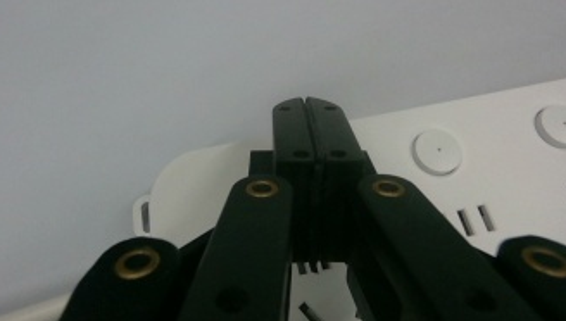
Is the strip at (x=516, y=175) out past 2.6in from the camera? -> Yep.
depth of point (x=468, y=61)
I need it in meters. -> Around 0.164m.
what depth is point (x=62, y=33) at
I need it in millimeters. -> Around 170mm.
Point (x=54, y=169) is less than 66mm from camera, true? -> Nope.
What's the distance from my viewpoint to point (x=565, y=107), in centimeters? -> Around 11.9cm.
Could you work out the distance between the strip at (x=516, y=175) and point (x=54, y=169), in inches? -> Around 6.3in.
